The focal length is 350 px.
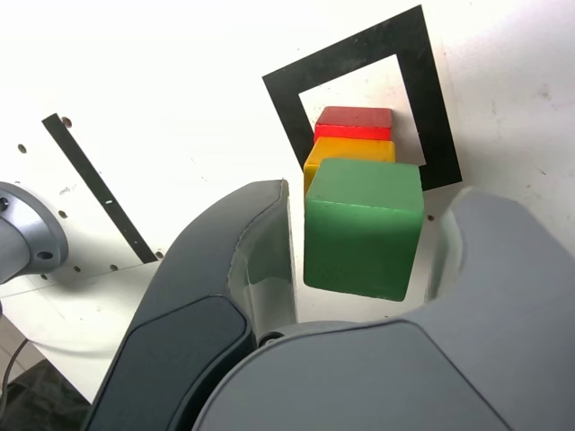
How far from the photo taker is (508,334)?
58mm

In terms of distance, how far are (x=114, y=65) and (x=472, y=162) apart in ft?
0.815

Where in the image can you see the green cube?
(363, 226)

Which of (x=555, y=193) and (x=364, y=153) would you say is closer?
(x=364, y=153)

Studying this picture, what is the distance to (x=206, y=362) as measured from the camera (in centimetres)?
6.3

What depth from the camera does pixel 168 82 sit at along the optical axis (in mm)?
240

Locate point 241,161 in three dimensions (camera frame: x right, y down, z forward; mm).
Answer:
(-32, -40, 257)

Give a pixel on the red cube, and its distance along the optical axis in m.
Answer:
(355, 122), 0.191 m

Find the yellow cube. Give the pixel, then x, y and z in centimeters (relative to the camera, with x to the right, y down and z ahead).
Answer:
(350, 150), at (3.2, -3.2, 17.1)

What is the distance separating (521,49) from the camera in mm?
182

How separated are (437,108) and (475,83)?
0.076 feet

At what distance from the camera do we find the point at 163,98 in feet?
0.811

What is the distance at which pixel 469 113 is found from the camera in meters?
0.203

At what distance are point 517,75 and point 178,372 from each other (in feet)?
0.715

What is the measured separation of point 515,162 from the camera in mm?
210

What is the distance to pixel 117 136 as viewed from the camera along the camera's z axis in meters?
0.274

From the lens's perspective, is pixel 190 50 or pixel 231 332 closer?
pixel 231 332

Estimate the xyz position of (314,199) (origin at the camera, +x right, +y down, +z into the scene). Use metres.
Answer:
(0.010, -0.005, 0.116)

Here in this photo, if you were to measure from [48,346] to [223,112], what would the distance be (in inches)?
17.52

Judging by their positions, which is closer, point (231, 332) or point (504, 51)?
point (231, 332)
